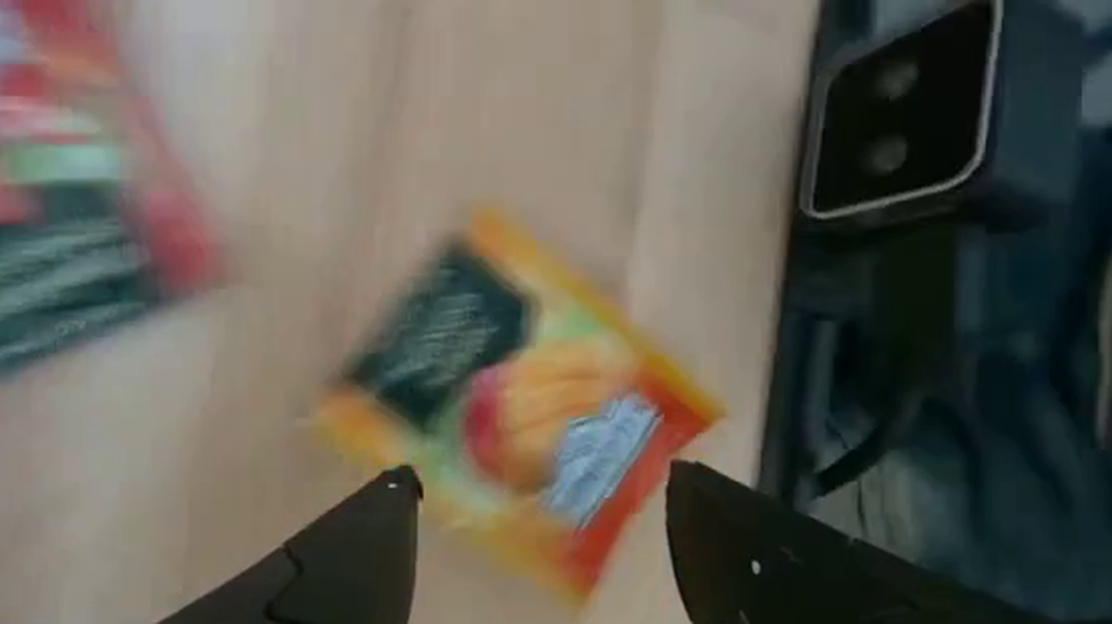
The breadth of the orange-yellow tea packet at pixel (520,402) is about 2.9in.
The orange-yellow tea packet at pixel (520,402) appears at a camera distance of 5.7in.
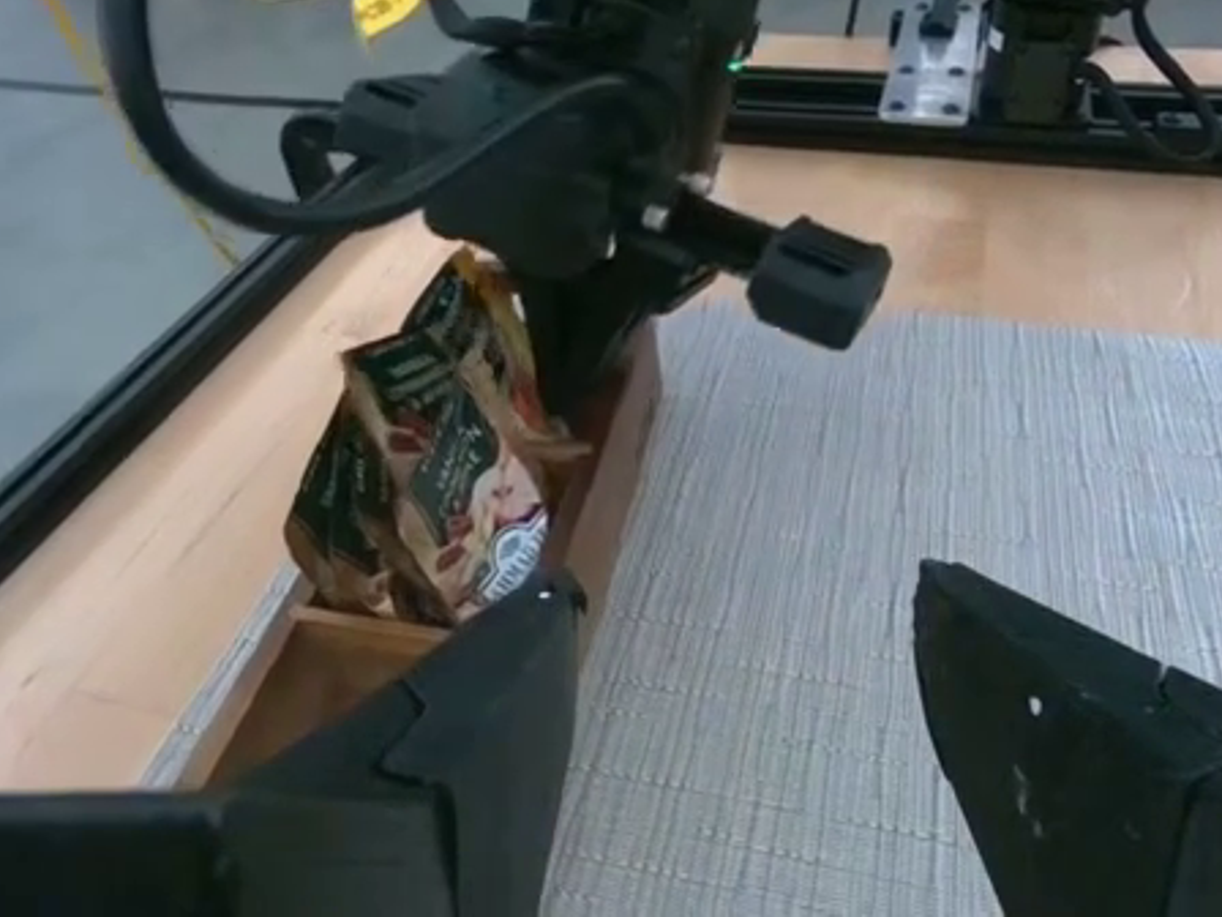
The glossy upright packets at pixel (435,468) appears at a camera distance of 9.5in.
